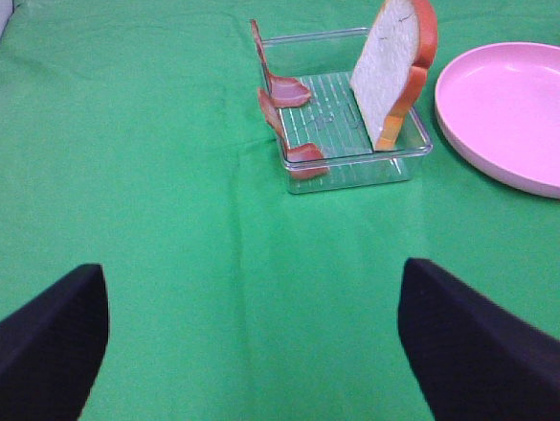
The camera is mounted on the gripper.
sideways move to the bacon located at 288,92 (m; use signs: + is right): 0.05
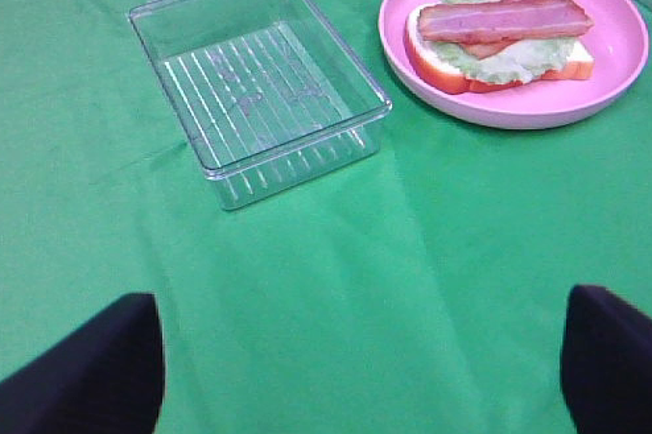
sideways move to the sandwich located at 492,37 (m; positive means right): 0.11
